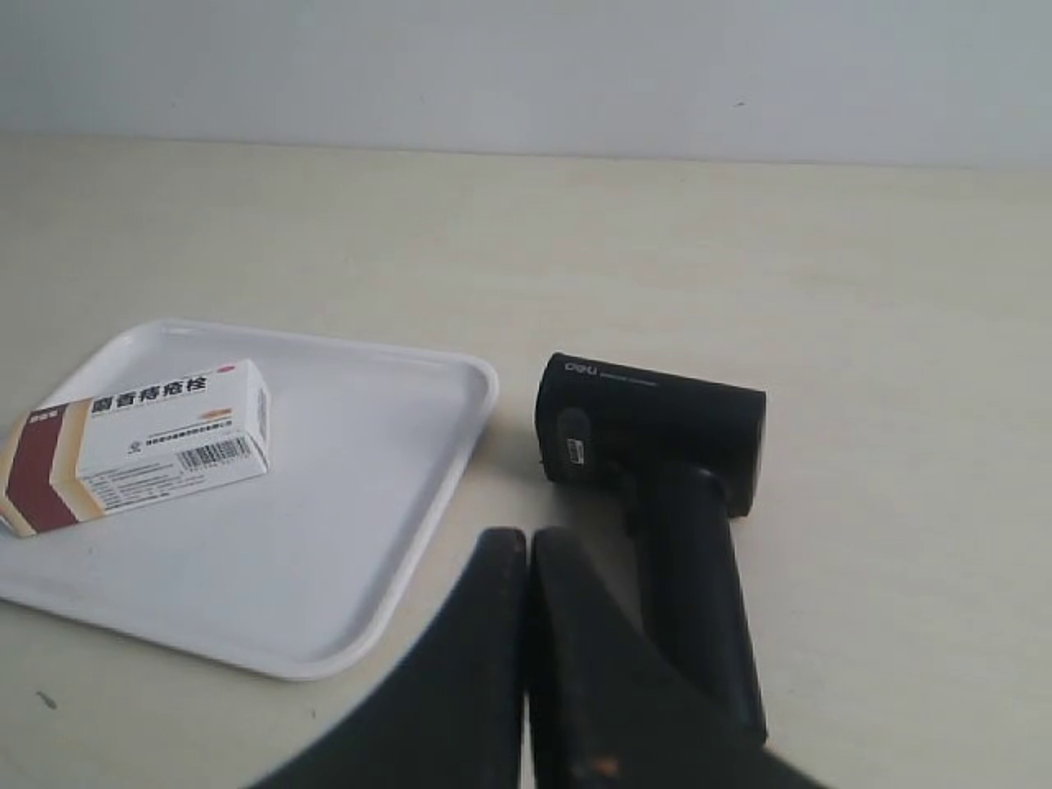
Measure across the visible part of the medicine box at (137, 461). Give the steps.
Real size ≈ 6.3 cm
Edges: (119, 392), (148, 504)
Size in the image = sqrt((148 - 119)^2 + (504 - 392)^2) = 116 px
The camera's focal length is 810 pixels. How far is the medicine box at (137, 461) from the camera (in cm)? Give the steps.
Distance from the camera = focal length * real size / size in the image = 810 * 6.3 / 116 = 44.0 cm
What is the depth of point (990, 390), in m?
0.402
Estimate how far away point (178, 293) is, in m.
0.572
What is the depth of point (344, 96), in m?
0.679
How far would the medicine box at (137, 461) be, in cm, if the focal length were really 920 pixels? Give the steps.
Distance from the camera = focal length * real size / size in the image = 920 * 6.3 / 116 = 50.0 cm
